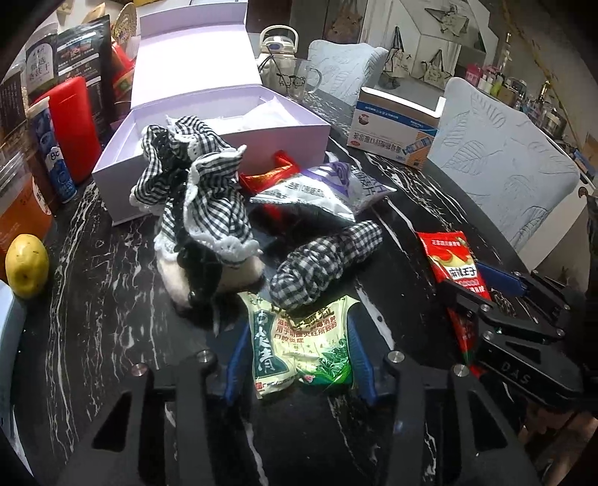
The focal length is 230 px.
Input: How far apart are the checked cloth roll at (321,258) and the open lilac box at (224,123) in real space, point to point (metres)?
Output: Somewhere around 0.301 m.
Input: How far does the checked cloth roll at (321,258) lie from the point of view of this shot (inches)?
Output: Somewhere near 5.0 in.
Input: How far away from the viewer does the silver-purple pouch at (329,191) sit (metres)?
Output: Looks like 0.140 m.
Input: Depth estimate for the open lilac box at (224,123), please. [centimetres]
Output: The camera is 30.6 cm from the open lilac box at (224,123).
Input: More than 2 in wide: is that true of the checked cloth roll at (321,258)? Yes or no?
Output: No
